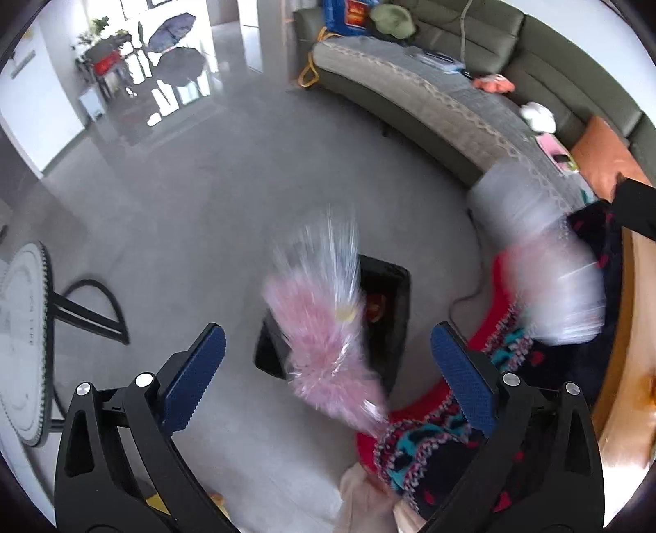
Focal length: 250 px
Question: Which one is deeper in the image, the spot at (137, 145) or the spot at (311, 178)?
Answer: the spot at (137, 145)

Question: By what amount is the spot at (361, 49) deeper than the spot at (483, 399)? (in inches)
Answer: 31.6 inches

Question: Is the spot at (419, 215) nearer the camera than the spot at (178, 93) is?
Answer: yep

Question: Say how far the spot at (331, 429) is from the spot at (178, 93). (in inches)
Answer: 101.0 inches

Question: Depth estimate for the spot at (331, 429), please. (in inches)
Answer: 25.8 inches

